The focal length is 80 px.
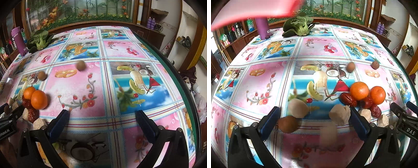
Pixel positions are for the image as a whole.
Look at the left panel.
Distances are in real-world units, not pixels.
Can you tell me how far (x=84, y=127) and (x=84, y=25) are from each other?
115.9cm

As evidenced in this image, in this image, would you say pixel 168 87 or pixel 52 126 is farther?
pixel 168 87

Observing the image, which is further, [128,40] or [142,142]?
[128,40]

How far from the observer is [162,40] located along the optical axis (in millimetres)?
904

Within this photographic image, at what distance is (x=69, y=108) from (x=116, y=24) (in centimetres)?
120.3

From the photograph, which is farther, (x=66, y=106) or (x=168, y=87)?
(x=168, y=87)

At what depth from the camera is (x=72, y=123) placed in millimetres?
99

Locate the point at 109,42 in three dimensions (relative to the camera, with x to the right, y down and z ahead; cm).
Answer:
(2.3, -16.3, 25.4)

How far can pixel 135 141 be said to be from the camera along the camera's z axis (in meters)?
0.08

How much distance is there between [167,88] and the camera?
13.7cm

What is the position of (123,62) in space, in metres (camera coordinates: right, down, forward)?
(0.049, -0.059, 0.179)

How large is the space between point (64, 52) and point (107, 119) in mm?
231

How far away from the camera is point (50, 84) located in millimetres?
140

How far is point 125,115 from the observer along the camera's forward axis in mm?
107

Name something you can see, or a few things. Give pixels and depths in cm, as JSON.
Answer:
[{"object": "oranges", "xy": [38, 99], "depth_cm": 9.1}]

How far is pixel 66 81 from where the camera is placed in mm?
144

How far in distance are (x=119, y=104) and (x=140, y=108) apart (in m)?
0.04

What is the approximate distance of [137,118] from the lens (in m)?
0.10
